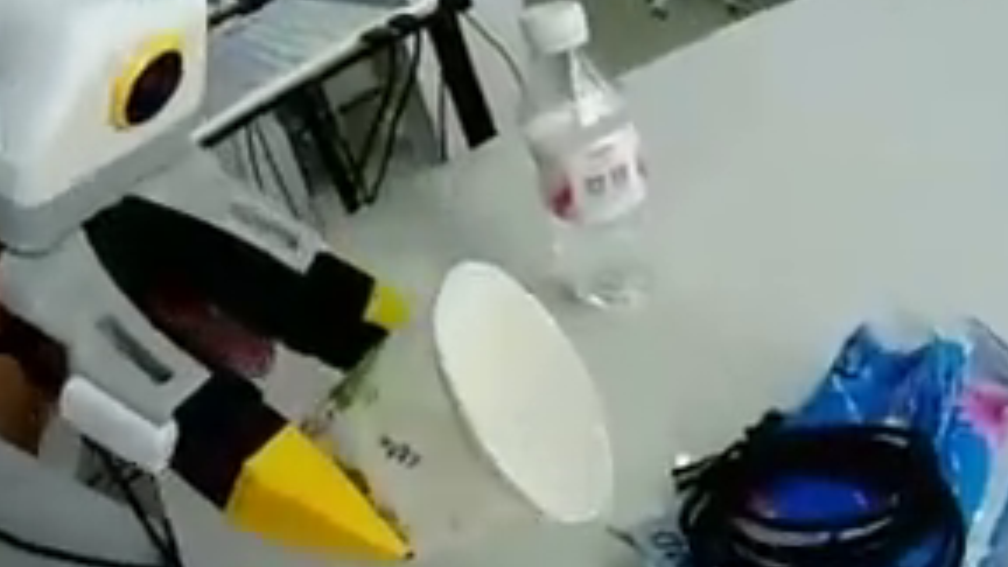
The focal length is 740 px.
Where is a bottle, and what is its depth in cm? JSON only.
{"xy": [582, 141], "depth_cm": 36.3}
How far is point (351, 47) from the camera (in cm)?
53.1
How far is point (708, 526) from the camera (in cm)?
28.0
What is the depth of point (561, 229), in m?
0.408
